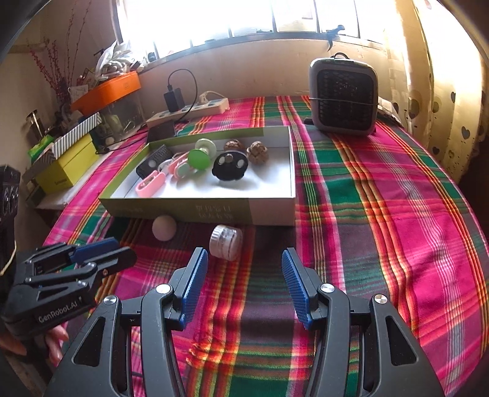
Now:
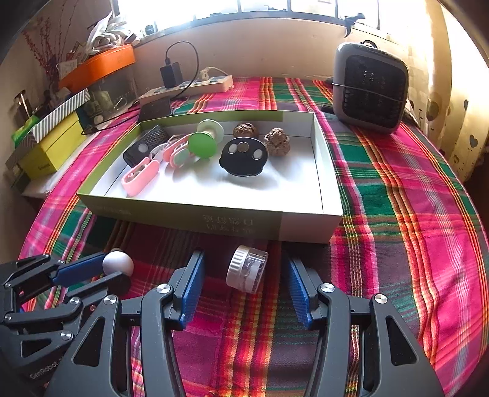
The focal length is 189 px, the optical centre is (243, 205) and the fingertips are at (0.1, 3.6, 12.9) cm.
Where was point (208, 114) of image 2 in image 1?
[205, 135]
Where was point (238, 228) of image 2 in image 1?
[221, 215]
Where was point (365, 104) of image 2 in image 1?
[339, 112]
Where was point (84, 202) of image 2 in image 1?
[104, 206]
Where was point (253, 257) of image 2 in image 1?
[228, 231]
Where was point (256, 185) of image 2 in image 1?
[239, 187]
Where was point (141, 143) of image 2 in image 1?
[151, 159]
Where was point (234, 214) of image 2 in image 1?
[216, 203]
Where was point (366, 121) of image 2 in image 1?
[341, 127]
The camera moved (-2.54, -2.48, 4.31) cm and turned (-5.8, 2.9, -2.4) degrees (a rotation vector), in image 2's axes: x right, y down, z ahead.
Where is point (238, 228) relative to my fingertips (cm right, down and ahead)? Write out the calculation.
In image 1: (221, 215)
Lens distortion: small
Without the rotation = (221, 215) rotated by (5.8, -2.9, 2.4) degrees = (211, 195)
Shift in y = 195 − 228 = -33 px
Pixels from centre = 195 − 205 = -10 px
Depth = (focal length × move down − pixels from centre × move ahead) / shift = (189 × (-2.48) − (-10) × 4.31) / (-33) = (-468.72 − (-43.1)) / (-33) = -425.62 / (-33) = 12.9 cm
Right of the camera = (x − centre x) × depth / focal length = (238 − 243) × 12.9 / 189 = -0.3 cm
Down from the camera = (y − centre y) × depth / focal length = (228 − 205) × 12.9 / 189 = 1.6 cm
From the fingertips = (right, down, depth) − fingertips = (-0.3, 1.6, 12.9) − (0.1, 3.6, 12.9) = (-0.4, -2.0, 0.0) cm
Would the fingertips close on that exact spot? no
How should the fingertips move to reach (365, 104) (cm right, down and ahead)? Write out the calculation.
In image 1: (339, 112)
Lens distortion: too large to triangulate
Estimated depth ≈ 19.6 cm
Right of the camera ≈ 17.4 cm
Down from the camera ≈ -14.2 cm
From the fingertips = (right, down, depth) − fingertips = (17.4, -14.2, 19.6) − (0.1, 3.6, 12.9) = (17.3, -17.8, 6.7) cm
Would the fingertips close on that exact spot? no
